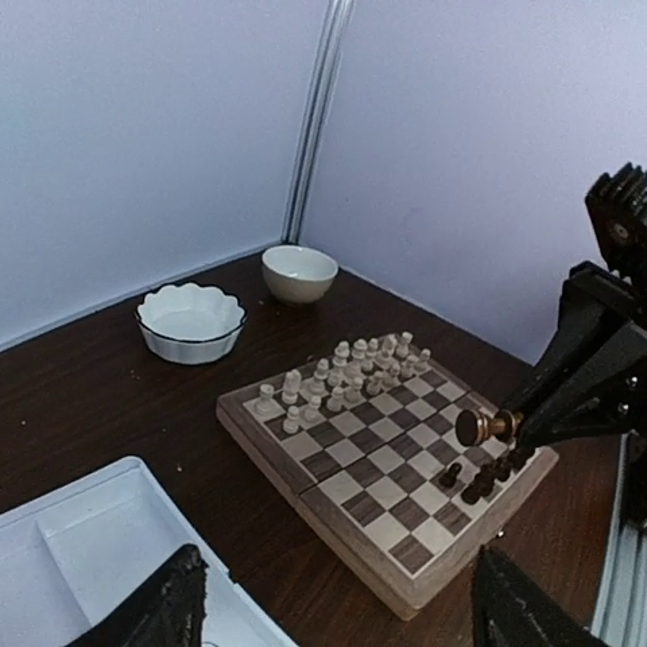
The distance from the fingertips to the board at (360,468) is 33.4 cm.
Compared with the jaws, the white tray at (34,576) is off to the left.
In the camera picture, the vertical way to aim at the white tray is down.
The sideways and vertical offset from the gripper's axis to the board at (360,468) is 1.9 cm right and 20.0 cm down.
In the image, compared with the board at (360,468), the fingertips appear lower.
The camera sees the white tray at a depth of 26.6 cm.
